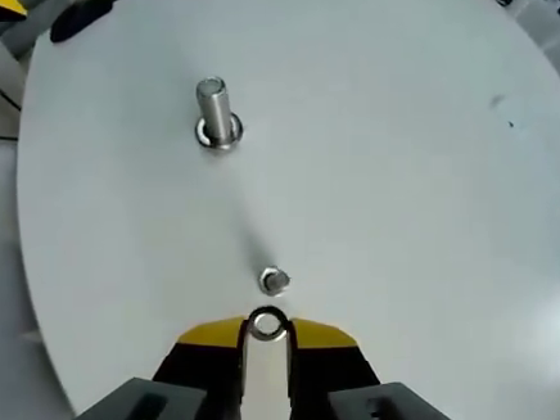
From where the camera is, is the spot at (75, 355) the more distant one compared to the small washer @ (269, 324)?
Yes
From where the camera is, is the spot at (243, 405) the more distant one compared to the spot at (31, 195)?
No
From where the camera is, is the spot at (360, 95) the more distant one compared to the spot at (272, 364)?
Yes
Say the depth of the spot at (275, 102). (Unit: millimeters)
230 mm
